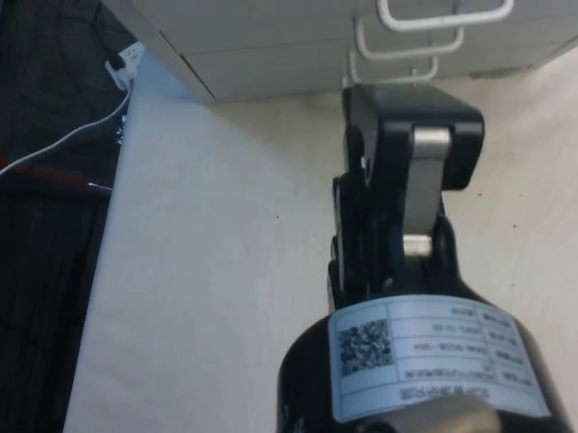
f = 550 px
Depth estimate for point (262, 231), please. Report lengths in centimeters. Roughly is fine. It's roughly 58 cm from the lens.
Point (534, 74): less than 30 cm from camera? no
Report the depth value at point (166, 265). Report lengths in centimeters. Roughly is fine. Depth: 59 cm.
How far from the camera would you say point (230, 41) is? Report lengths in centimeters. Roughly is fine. It's 38 cm away.
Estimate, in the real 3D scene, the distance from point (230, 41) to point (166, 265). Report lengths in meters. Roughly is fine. It comes to 0.28 m.
